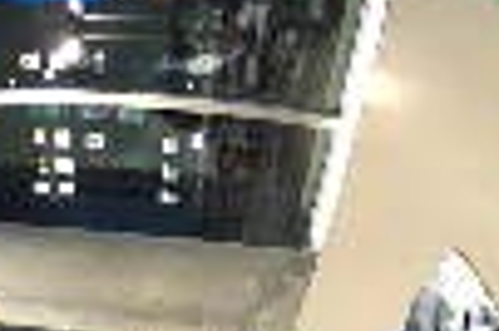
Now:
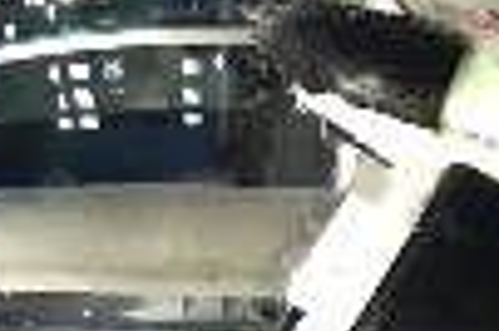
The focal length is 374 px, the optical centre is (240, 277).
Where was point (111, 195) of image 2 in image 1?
[103, 239]
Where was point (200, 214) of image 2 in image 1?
[185, 263]
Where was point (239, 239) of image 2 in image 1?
[217, 289]
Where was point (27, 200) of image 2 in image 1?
[22, 235]
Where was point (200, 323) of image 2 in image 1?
out of view
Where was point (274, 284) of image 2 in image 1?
out of view
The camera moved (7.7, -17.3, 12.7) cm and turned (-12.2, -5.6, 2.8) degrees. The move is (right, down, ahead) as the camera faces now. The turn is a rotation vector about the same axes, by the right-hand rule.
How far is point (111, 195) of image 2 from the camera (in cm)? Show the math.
Same point in image 1: (103, 239)
Lens distortion: too large to triangulate
Depth by eye: about 179.6 cm
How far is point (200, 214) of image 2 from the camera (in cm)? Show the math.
Same point in image 1: (185, 263)
Lens distortion: small
With the camera's turn undone = (185, 263) rotated by (12.2, 5.6, -2.8) degrees = (218, 184)
Disparity in y = 184 - 214 = -30 px
Pixels from centre = 184 - 277 = -93 px
Depth = (focal length * move down - pixels from centre * move ahead) / disparity = (374 * (-17.3) - (-93) * 12.7) / (-30) = (-6470.2 - (-1181.1)) / (-30) = -5289.1 / (-30) = 176.3 cm
